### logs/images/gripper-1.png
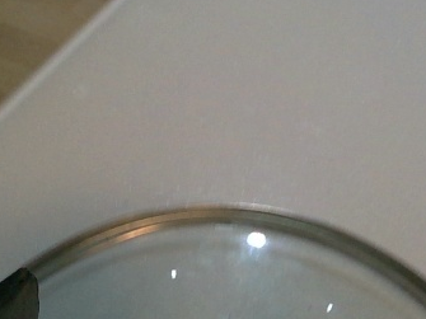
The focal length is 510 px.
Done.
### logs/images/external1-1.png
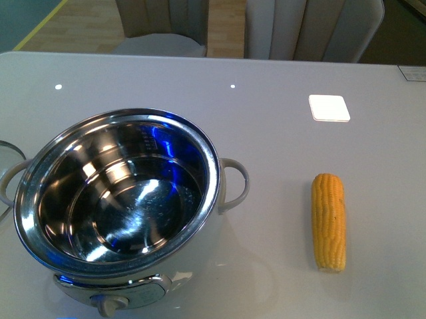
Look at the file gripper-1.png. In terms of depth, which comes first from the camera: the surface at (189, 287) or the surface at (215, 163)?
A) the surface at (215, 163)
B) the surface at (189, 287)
B
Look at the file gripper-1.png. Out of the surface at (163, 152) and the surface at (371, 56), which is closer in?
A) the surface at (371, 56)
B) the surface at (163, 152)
B
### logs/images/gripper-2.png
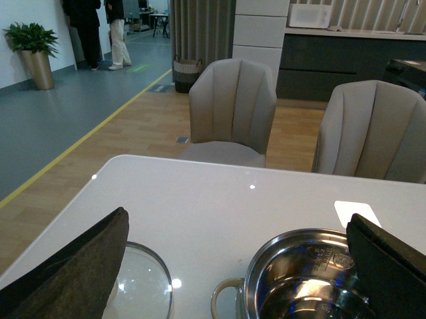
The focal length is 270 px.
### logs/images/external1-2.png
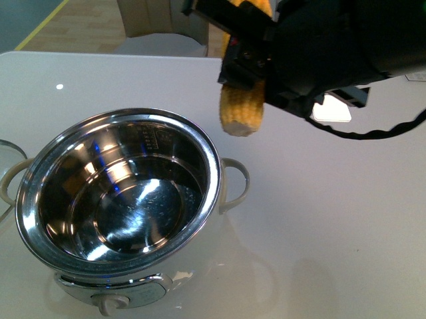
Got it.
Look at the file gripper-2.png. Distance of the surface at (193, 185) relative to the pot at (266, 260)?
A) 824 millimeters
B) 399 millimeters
B
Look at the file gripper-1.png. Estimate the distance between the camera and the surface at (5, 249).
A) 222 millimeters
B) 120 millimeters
A
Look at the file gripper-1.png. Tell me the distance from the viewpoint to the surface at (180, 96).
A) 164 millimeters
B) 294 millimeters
B
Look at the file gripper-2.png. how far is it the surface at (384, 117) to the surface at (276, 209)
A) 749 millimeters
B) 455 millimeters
A
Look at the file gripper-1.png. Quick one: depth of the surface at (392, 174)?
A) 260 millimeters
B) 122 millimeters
A
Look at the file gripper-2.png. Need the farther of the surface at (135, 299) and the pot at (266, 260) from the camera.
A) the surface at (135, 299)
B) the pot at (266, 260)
A
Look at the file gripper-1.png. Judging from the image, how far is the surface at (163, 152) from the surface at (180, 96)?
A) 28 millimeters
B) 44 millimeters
B
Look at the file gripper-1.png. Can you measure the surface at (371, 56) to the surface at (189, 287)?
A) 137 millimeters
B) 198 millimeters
B
